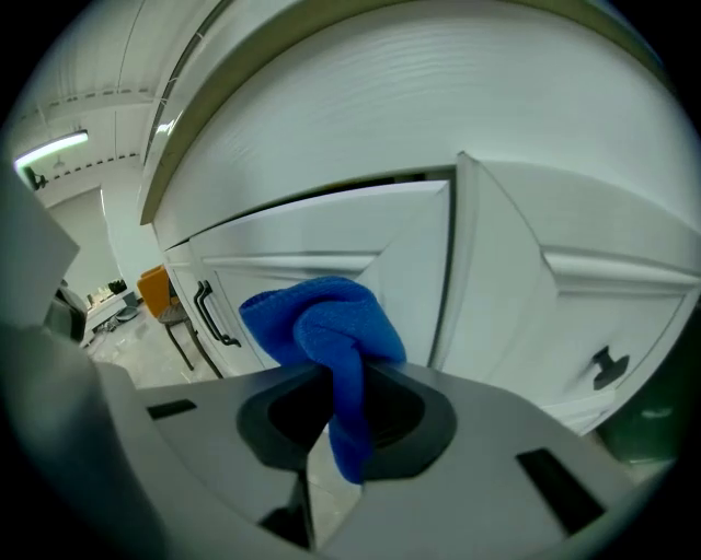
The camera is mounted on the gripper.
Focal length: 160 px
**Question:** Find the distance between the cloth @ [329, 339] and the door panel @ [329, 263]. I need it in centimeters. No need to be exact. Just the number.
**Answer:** 4

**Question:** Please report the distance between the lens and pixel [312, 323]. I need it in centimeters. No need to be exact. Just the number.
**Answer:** 9

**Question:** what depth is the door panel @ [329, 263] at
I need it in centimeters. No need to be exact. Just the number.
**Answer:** 10

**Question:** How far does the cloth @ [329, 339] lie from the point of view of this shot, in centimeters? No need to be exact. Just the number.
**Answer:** 9

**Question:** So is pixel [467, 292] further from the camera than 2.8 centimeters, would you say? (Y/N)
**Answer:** Y

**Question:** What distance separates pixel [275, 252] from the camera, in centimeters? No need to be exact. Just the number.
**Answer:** 11

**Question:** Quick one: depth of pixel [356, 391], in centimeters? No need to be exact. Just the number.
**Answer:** 9

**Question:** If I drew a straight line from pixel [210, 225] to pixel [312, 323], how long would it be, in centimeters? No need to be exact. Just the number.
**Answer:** 15

